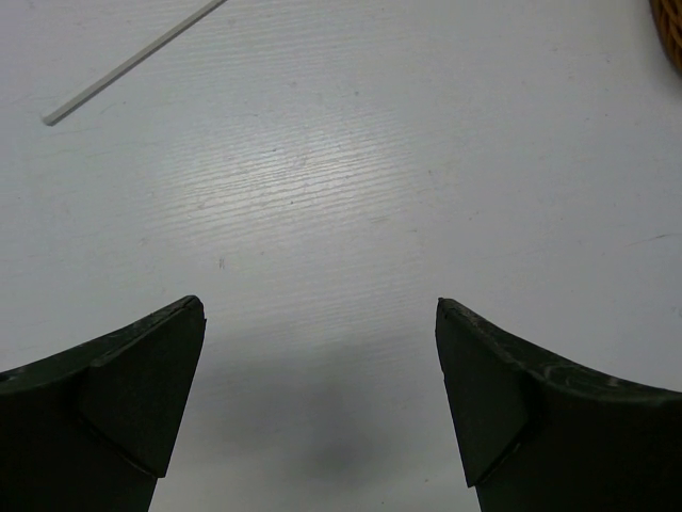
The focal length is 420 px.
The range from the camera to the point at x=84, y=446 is 0.08 meters.
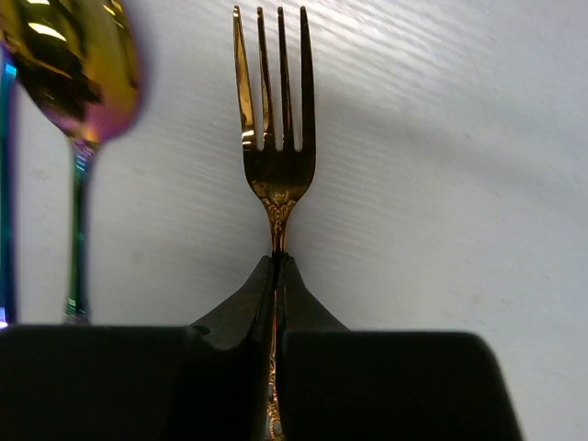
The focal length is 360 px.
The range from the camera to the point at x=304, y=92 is 0.12 meters.
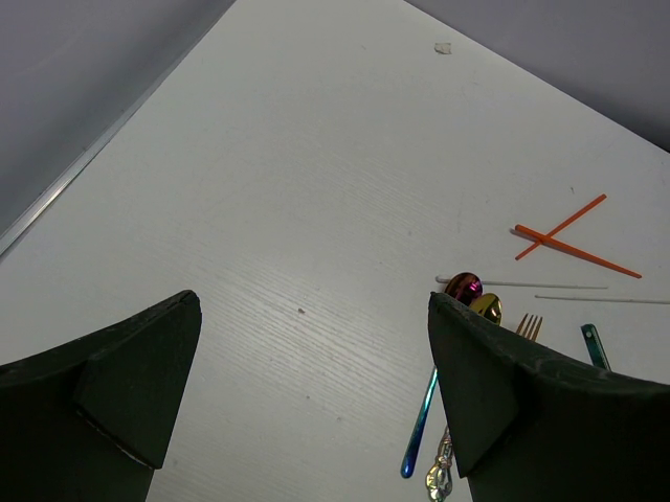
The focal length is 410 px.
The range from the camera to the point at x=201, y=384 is 0.36 meters.
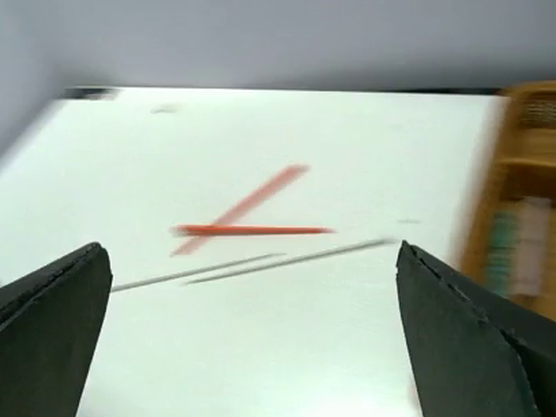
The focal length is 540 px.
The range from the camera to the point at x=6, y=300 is 0.10 meters.
